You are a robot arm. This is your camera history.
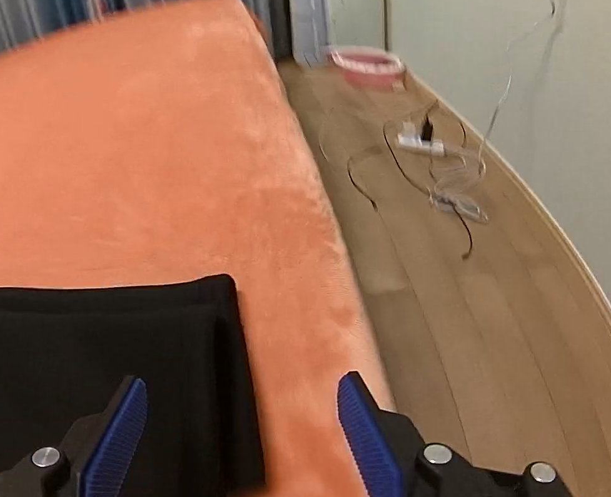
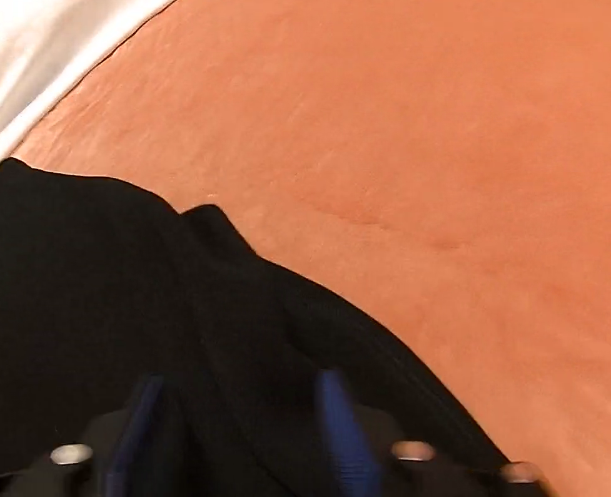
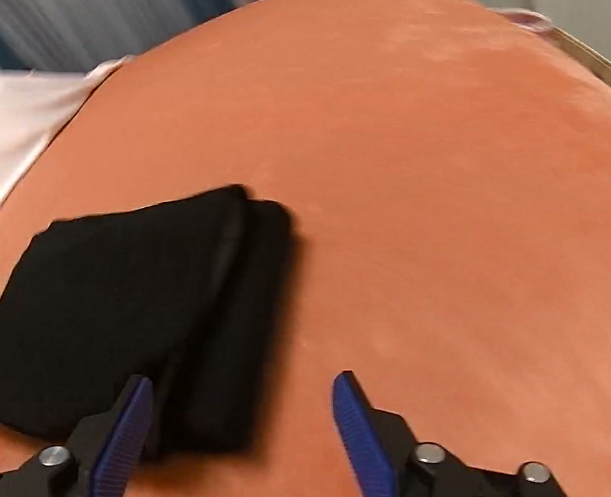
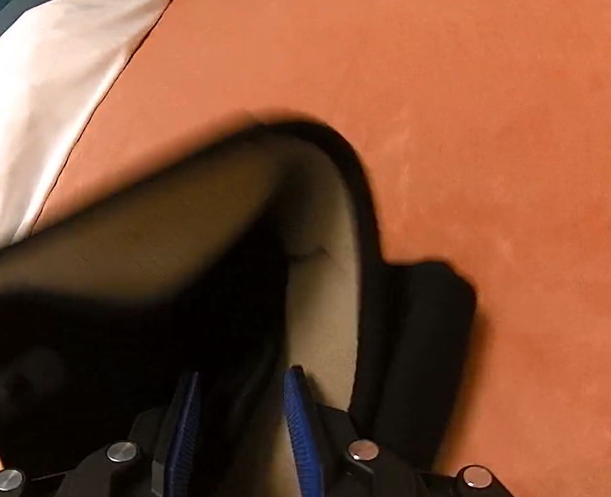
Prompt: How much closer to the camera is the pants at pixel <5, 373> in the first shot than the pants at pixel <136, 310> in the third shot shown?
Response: 5.9 cm

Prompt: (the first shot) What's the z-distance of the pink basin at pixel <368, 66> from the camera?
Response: 171.7 cm

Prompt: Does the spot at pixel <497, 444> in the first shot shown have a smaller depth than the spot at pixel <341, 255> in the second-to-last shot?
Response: no

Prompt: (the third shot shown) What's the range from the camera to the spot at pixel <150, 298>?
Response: 21.1 cm

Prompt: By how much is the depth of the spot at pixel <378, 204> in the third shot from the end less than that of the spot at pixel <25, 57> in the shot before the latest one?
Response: 150.3 cm

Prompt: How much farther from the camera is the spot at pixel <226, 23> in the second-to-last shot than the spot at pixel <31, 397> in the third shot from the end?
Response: 89.9 cm

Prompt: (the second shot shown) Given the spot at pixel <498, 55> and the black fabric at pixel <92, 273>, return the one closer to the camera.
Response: the black fabric at pixel <92, 273>

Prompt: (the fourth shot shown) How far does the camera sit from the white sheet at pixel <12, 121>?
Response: 64.3 cm

